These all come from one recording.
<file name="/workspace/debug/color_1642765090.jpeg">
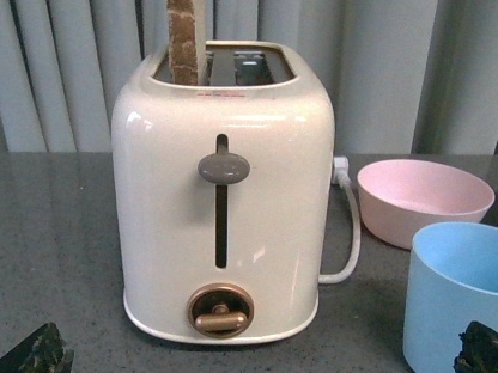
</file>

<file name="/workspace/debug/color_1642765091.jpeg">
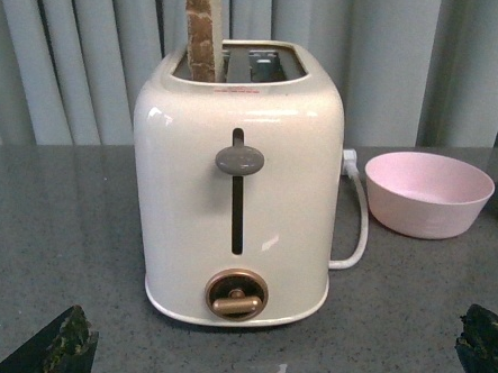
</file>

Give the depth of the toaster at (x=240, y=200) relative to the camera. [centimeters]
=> That's 24.9 cm.
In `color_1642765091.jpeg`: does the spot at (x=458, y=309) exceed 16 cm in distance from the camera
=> yep
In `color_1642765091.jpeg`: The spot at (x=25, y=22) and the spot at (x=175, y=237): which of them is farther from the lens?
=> It would be the spot at (x=25, y=22).
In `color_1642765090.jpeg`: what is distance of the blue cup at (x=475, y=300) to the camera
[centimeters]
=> I'd say 24.4 cm.
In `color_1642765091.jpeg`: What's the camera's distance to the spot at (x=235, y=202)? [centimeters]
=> 25.0 cm or so.
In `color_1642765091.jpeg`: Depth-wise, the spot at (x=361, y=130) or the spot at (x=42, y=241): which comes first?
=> The spot at (x=42, y=241) sits closer.
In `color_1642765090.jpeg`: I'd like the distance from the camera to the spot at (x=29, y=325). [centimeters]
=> 31.5 cm, roughly.
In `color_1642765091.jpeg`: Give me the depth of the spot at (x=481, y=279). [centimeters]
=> It's about 36.9 cm away.
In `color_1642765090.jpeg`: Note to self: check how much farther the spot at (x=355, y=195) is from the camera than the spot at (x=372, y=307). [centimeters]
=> by 17.4 cm
